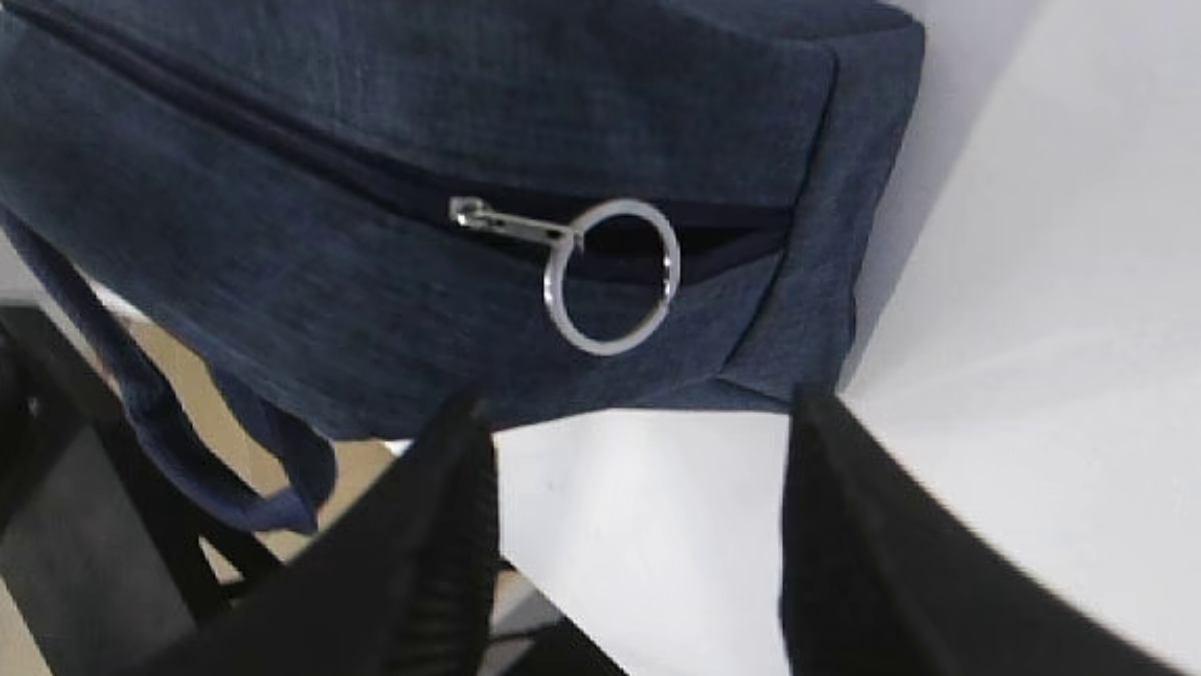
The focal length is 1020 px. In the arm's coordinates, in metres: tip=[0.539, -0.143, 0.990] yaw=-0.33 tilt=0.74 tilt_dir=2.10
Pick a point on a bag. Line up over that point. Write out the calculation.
Bag: pixel (400, 153)
Going straight down, the gripper lands at: (1045, 345)
Offset right in the image: about -0.078 m
Offset up in the image: about 0.045 m
Image right, in the arm's axes = (cos(yaw), sin(yaw)) = (cos(-0.33), sin(-0.33)) = (0.946, -0.324)
Image up, in the arm's axes = (-sin(yaw), cos(yaw)) = (0.324, 0.946)
Move = offset right * image right + offset up * image up = -0.078 * (0.946, -0.324) + 0.045 * (0.324, 0.946) = (-0.059, 0.068) m
New position = tip + move = (0.539, -0.143) + (-0.059, 0.068) = (0.480, -0.075) m
Distance to move = sqrt((-0.059)^2 + 0.068^2) = 0.090 m
Lined up to begin with (within 0.02 m)? 0.090 >= 0.02, so no
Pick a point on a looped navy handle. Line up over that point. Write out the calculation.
Looped navy handle: pixel (168, 438)
Going straight down, the gripper lands at: (1045, 345)
Offset right in the image: about -0.229 m
Offset up in the image: about -0.028 m
Image right, in the arm's axes = (cos(yaw), sin(yaw)) = (cos(-0.33), sin(-0.33)) = (0.946, -0.324)
Image up, in the arm's axes = (-sin(yaw), cos(yaw)) = (0.324, 0.946)
Move = offset right * image right + offset up * image up = -0.229 * (0.946, -0.324) + (-0.028) * (0.324, 0.946) = (-0.226, 0.048) m
New position = tip + move = (0.539, -0.143) + (-0.226, 0.048) = (0.313, -0.095) m
Distance to move = sqrt((-0.226)^2 + 0.048^2) = 0.231 m
Lined up to begin with (within 0.02 m)? 0.231 >= 0.02, so no
